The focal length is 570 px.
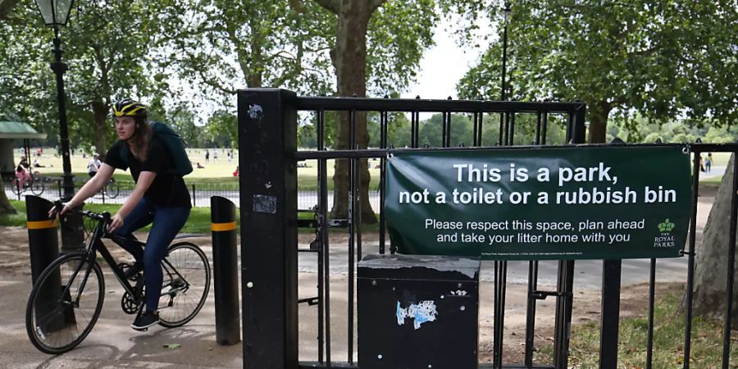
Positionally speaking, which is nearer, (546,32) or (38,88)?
(546,32)

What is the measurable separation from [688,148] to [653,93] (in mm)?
16205

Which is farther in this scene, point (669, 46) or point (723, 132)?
point (723, 132)

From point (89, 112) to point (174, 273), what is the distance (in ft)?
105

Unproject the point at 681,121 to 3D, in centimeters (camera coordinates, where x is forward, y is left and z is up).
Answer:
(2262, -1232, 247)

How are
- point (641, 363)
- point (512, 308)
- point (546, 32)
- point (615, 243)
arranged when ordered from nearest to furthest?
point (615, 243) → point (641, 363) → point (512, 308) → point (546, 32)

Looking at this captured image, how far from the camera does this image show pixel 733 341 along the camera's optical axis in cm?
427

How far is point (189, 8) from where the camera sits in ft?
58.8

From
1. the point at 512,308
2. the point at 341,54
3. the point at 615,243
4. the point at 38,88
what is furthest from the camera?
the point at 38,88

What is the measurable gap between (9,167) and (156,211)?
1429 inches

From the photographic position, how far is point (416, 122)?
3100mm

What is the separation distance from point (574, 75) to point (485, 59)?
7.03 metres

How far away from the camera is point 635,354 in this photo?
162 inches

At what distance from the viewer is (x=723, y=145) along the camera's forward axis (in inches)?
112

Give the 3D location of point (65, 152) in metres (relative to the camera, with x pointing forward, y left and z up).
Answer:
(7.99, 4.22, 0.44)

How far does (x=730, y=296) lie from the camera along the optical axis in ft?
9.78

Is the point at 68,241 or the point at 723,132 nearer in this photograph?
the point at 68,241

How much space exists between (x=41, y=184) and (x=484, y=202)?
102 feet

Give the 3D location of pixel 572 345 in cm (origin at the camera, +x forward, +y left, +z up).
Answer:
(433, -154, -122)

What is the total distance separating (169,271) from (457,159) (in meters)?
3.18

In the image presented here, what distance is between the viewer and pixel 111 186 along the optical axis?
83.7 feet

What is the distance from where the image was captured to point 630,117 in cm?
2273

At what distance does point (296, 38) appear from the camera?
21.1m
